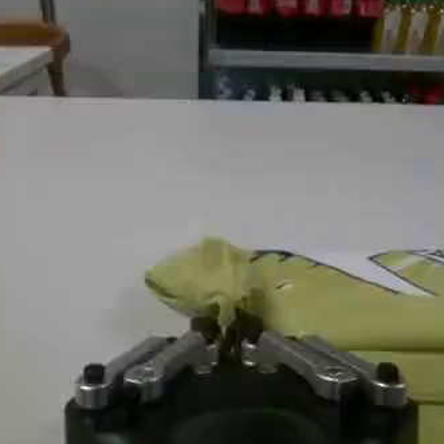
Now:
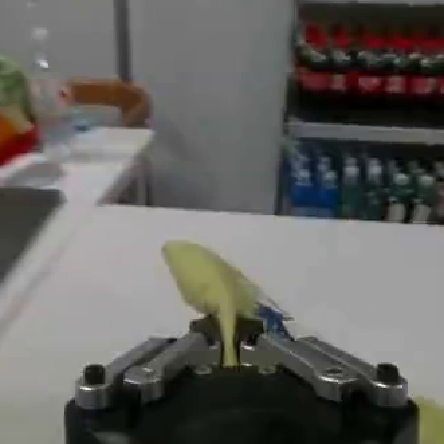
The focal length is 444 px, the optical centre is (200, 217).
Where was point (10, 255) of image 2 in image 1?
out of view
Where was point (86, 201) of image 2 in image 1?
out of view
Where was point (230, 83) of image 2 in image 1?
[158, 24]
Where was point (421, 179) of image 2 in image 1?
hidden
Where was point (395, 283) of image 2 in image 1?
[251, 140]
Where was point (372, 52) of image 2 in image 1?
out of view
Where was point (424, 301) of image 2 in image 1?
[276, 151]
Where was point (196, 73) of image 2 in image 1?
[123, 13]
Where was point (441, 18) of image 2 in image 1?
out of view
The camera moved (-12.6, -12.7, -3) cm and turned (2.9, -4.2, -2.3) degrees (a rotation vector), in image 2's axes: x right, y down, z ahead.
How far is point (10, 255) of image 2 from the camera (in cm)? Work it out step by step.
In image 1: out of view, so can't triangulate
Depth ~ 52.0 cm
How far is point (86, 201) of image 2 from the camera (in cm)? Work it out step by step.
In image 1: out of view, so can't triangulate
Depth ~ 67.2 cm
